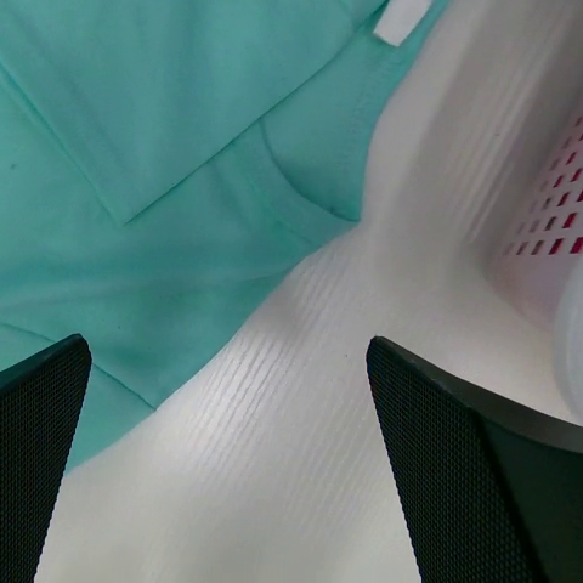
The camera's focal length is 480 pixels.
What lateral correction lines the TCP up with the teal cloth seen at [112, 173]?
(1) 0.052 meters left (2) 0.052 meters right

(1)

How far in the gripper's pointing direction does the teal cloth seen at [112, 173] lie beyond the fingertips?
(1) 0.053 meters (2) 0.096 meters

(2)

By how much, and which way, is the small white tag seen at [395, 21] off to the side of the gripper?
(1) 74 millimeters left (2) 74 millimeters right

(2)

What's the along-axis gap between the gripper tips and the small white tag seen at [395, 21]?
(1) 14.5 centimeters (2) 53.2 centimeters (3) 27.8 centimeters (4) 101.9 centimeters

(1)

